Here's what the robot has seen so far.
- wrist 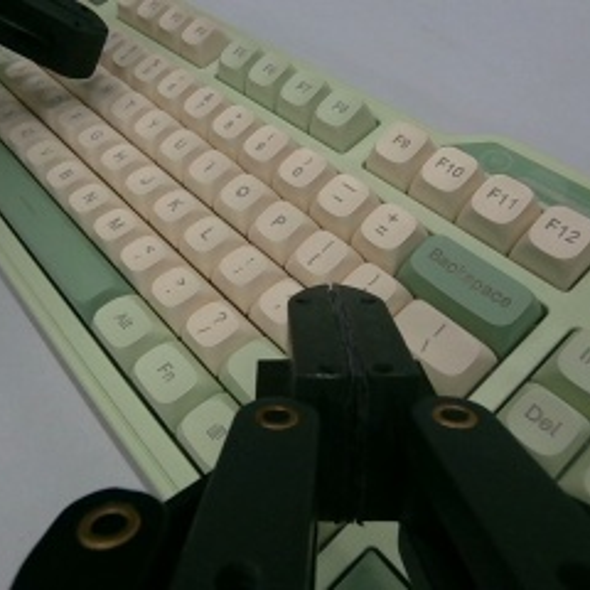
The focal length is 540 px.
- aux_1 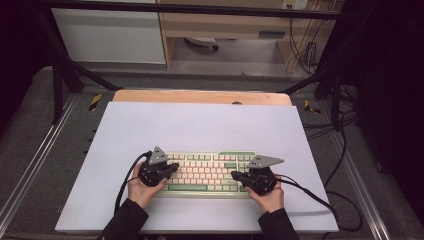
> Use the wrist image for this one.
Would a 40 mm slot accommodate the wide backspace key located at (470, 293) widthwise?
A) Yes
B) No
A)
